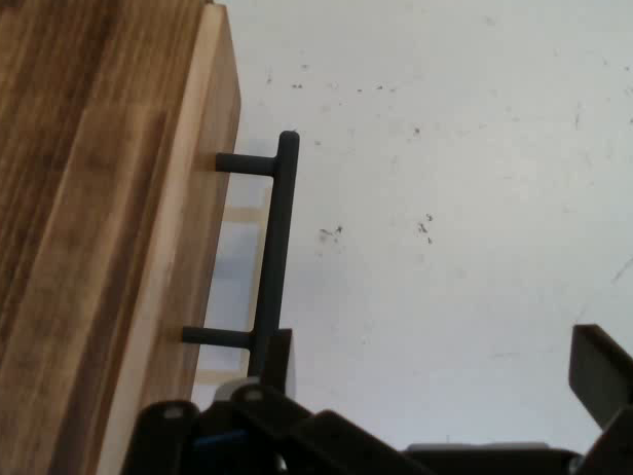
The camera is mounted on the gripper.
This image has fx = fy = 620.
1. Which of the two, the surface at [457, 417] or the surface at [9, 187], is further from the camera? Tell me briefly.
The surface at [457, 417] is farther.
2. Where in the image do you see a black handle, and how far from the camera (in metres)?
[272, 248], 0.40m
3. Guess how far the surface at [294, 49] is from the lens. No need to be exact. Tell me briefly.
The camera is 0.57m from the surface at [294, 49].
